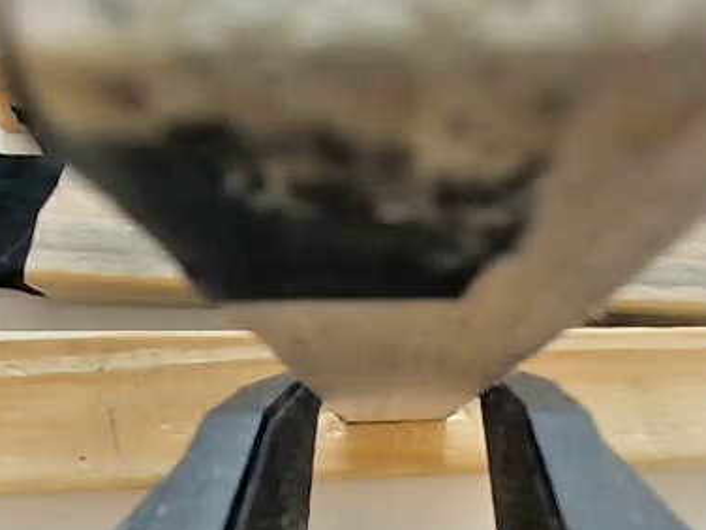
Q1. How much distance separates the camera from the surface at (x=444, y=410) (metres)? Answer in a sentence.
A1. The surface at (x=444, y=410) sits 0.095 metres from the camera.

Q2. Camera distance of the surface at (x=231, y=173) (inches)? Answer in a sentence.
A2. The z-distance from the camera to the surface at (x=231, y=173) is 1.4 inches.

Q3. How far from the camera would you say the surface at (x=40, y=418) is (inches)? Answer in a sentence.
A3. The range from the camera to the surface at (x=40, y=418) is 5.1 inches.

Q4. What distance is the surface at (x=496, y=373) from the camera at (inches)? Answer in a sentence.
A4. The camera sees the surface at (x=496, y=373) at a depth of 2.5 inches.

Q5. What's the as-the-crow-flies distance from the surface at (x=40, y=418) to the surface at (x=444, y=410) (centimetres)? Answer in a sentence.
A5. The estimated distance from the surface at (x=444, y=410) to the surface at (x=40, y=418) is 9.0 centimetres.

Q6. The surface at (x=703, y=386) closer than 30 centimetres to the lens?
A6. Yep

